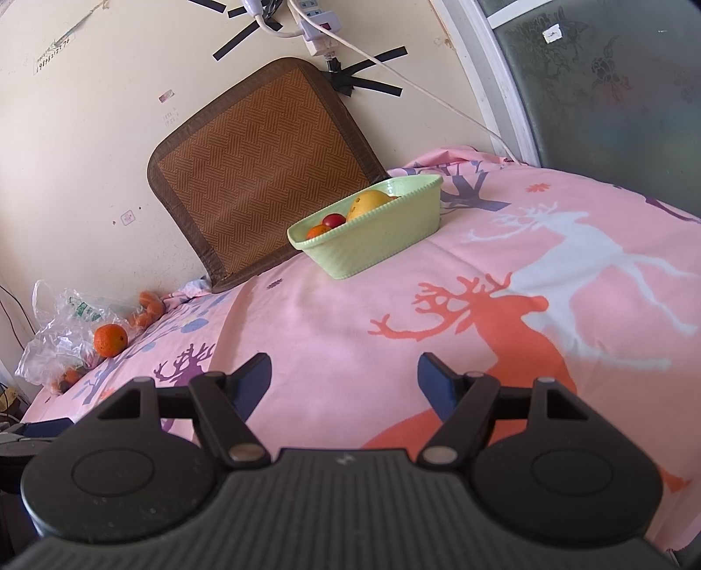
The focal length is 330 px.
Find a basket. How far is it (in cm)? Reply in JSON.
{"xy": [385, 230], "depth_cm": 31.8}
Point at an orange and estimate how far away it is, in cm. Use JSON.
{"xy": [110, 341], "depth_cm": 48.1}
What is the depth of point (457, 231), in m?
0.318
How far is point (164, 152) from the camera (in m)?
0.533
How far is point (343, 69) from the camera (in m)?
0.523
